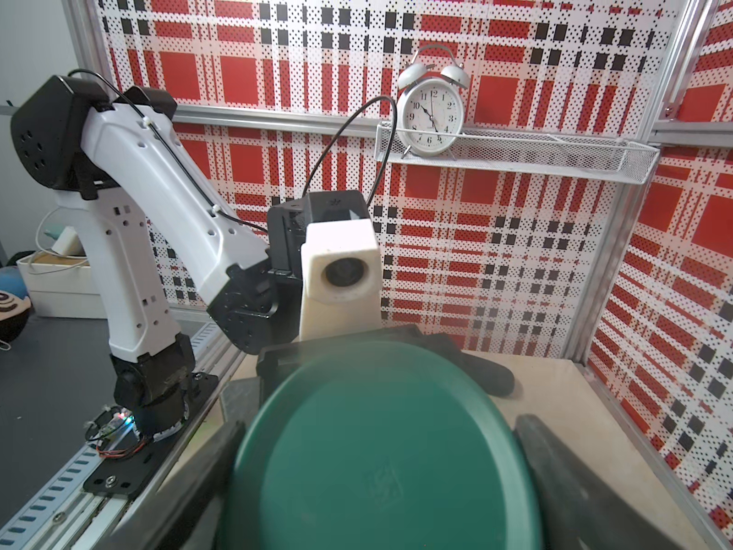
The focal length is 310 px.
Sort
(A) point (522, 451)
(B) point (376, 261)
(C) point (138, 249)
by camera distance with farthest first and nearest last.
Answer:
(C) point (138, 249) → (B) point (376, 261) → (A) point (522, 451)

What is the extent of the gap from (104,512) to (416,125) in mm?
646

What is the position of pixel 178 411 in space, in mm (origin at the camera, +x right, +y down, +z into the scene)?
(-279, 189, 472)

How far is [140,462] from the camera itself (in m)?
0.429

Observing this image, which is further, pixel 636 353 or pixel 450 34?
pixel 636 353

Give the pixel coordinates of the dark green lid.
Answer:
(383,456)

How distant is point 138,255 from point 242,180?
1.072 ft

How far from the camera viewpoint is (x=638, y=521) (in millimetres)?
58

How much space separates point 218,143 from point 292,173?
156 mm

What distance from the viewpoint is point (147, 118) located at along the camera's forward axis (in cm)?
30.0

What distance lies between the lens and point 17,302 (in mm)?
646

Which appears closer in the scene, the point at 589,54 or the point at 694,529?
the point at 694,529

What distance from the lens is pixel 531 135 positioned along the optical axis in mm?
532

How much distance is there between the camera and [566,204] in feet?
2.007

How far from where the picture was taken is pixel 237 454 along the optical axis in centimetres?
8.7

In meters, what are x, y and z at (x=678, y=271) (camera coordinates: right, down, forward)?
(0.519, -0.005, 0.491)

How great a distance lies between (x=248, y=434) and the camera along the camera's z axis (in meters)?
0.083

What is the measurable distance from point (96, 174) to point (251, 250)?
18.2 cm
